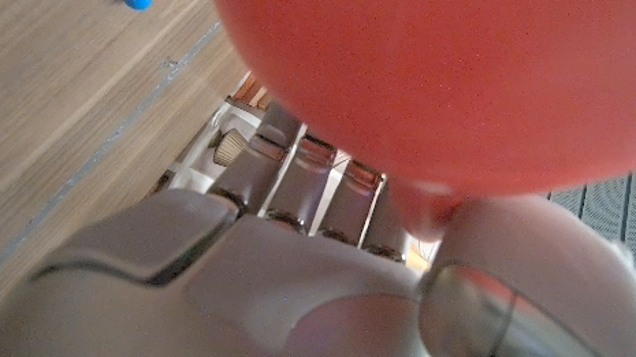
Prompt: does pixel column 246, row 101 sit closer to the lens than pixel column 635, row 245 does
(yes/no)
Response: Yes

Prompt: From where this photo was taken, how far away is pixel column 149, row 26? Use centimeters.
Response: 29.3

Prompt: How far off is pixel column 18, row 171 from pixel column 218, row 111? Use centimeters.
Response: 41.1

